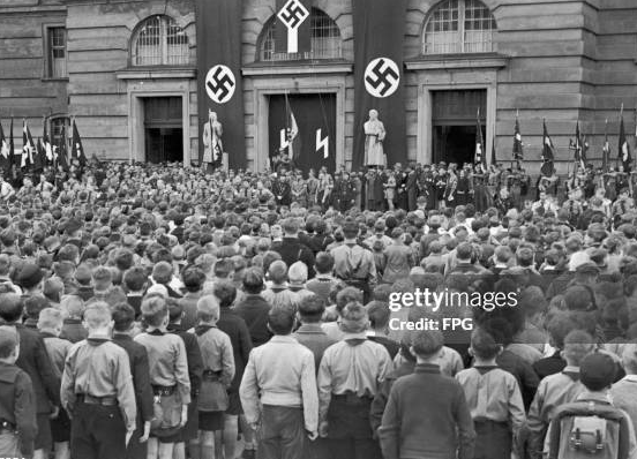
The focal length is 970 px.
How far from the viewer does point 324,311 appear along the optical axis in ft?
30.2

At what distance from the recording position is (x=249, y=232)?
15220 millimetres

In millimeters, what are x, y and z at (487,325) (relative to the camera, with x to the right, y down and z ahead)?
(1376, 784, 7870)

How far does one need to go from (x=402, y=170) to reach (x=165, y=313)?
72.1 feet

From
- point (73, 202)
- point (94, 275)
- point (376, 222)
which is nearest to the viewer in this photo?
point (94, 275)

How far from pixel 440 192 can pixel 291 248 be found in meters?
15.1

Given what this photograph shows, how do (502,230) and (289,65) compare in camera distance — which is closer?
(502,230)

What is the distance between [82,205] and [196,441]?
504 inches

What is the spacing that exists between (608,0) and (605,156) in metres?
5.99

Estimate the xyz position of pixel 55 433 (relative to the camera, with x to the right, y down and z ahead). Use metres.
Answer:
(-2.44, 1.89, 8.96)

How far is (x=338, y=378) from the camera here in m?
7.91

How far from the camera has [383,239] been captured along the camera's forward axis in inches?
592

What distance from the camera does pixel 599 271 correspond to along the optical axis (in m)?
11.1

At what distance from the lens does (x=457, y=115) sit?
30.8 metres

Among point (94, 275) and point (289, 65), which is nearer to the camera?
point (94, 275)

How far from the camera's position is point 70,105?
36188 mm

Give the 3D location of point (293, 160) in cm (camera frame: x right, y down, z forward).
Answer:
(-84, -233, 3276)

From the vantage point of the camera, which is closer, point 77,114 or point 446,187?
point 446,187

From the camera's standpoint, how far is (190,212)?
65.5ft

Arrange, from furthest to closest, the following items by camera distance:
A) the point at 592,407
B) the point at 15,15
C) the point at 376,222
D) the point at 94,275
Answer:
the point at 15,15, the point at 376,222, the point at 94,275, the point at 592,407

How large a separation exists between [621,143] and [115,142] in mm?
17989

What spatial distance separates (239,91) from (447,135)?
727cm

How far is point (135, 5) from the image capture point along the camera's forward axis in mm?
34407
